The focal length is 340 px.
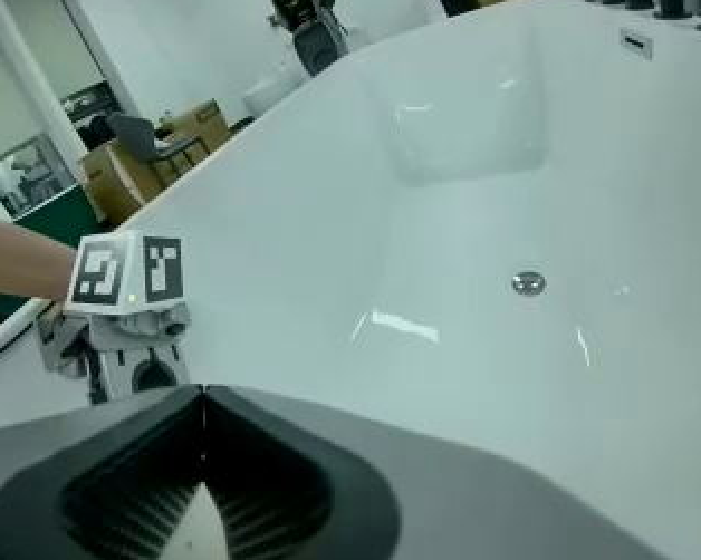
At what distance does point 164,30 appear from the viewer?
8.779 feet

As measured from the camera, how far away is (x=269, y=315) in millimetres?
552

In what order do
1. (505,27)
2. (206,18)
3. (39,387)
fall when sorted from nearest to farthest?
(39,387) → (505,27) → (206,18)

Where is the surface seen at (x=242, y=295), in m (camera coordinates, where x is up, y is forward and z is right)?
(-0.027, 0.505, -0.161)

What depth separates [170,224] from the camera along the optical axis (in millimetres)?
399

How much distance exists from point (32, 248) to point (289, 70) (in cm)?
367.1

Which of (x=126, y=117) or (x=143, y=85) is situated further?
(x=143, y=85)

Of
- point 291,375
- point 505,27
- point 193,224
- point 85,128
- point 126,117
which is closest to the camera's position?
point 193,224

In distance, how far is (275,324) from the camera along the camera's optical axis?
56.4 centimetres

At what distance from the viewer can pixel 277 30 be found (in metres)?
3.013

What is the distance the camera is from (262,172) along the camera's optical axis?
57.4 cm

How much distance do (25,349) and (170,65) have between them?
150.63 inches

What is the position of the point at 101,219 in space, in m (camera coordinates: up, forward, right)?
(0.438, 2.163, -1.948)

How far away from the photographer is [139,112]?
2.538m

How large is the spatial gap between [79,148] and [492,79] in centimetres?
292.8

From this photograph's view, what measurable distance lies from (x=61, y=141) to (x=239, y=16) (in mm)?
2437

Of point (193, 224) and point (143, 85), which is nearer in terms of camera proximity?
point (193, 224)

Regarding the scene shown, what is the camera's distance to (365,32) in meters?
2.846

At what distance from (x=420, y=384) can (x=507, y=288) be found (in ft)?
0.900

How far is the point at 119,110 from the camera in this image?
2.505 metres

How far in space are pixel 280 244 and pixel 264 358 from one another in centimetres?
19.8

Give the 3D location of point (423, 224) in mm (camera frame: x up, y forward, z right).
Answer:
(148, 972, 201)

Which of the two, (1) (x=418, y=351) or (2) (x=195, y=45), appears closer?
(1) (x=418, y=351)
